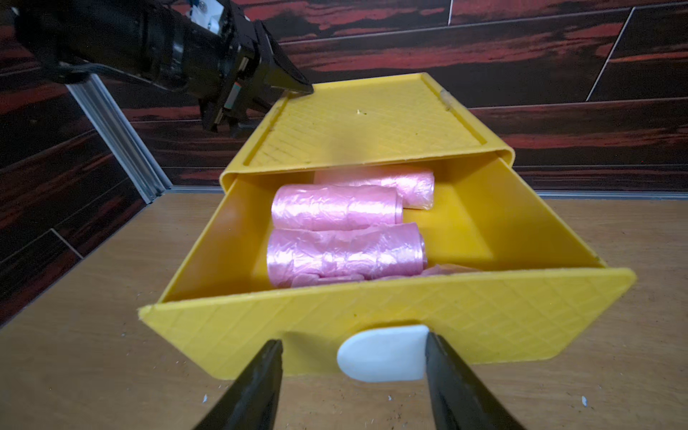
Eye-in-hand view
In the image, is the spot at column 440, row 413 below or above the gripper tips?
below
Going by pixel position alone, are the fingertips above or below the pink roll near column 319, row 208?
below
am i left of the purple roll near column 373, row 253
yes
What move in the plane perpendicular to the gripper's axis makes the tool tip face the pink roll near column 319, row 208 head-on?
left 0.021 m, then up 0.018 m
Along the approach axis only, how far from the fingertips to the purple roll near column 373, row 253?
0.047 m
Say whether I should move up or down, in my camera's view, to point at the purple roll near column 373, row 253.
up
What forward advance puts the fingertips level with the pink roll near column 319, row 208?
0.083 m
